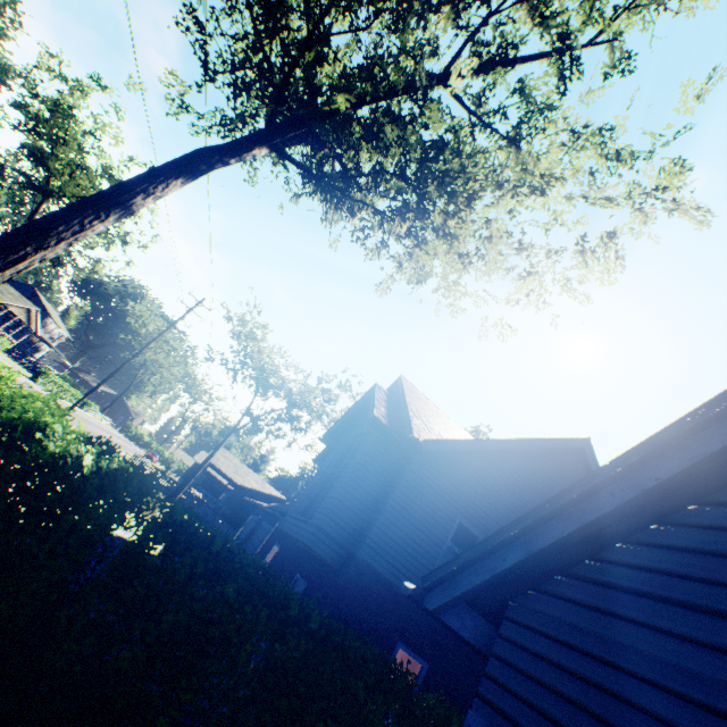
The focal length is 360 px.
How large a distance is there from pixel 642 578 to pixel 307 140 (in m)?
11.4

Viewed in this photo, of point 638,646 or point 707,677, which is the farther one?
point 638,646

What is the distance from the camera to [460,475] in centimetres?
1112

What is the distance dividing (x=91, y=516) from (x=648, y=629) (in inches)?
238

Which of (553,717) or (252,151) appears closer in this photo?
(553,717)

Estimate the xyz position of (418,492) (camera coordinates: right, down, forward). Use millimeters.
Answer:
(1580, 3697, 10422)

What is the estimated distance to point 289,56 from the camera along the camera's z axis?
6.91 m

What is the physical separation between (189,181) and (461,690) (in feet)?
44.0

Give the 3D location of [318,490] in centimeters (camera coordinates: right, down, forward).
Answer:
(-169, 478, 1372)

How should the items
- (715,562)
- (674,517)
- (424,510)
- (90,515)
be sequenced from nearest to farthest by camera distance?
1. (715,562)
2. (674,517)
3. (90,515)
4. (424,510)

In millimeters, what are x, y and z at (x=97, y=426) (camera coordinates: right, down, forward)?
(-35793, 8471, 48844)

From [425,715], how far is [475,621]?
162 inches

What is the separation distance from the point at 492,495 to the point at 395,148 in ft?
32.8

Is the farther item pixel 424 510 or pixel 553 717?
pixel 424 510

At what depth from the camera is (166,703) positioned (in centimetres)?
449

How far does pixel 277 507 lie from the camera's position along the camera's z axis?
15.7 meters

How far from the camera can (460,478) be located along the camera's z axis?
11086 millimetres

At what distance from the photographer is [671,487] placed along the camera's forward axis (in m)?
2.66

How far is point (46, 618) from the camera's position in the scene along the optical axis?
533cm

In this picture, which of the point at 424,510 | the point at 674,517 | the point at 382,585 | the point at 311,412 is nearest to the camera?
the point at 674,517

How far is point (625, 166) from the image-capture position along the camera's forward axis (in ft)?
32.8

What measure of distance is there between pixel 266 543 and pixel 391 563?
990 cm

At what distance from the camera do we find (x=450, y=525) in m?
10.5
